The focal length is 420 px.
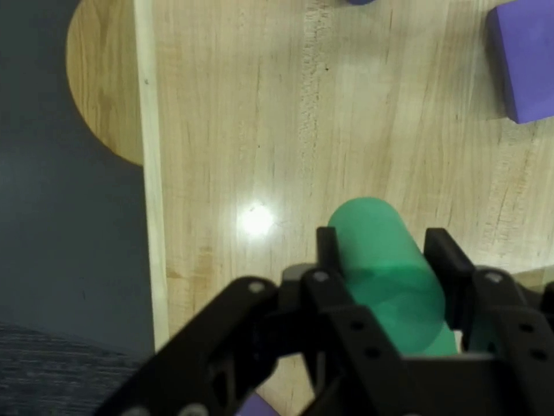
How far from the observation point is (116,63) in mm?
756

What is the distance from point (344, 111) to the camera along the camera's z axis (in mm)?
345

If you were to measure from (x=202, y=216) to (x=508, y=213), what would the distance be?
0.27m

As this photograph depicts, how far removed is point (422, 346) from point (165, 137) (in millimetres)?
326

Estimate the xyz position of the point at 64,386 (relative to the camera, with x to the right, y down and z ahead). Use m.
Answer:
(-0.992, 0.841, 2.066)

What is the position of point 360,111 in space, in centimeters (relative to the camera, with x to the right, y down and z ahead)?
(6.8, -7.9, 34.0)

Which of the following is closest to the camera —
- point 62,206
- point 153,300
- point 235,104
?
point 235,104

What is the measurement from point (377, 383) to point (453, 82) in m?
0.29

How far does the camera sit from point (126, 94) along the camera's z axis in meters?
0.77

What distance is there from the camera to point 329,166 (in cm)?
36.2

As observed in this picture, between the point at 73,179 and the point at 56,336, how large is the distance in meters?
0.77

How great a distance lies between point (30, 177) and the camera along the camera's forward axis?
5.760 feet

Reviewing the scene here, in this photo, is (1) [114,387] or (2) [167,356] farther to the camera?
(1) [114,387]

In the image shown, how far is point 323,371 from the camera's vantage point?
10.2 cm

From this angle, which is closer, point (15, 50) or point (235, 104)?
point (235, 104)

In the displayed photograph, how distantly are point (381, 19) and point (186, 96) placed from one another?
179 mm

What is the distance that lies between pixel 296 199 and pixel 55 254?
1.75m

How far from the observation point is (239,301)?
11.1 centimetres

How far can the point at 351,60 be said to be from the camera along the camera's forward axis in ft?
1.09

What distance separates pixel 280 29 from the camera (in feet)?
1.12

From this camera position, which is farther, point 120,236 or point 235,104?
point 120,236

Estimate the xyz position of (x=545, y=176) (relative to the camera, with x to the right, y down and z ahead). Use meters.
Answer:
(0.204, -0.024, 0.309)

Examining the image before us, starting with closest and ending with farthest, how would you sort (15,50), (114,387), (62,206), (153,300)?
(153,300) → (15,50) → (62,206) → (114,387)
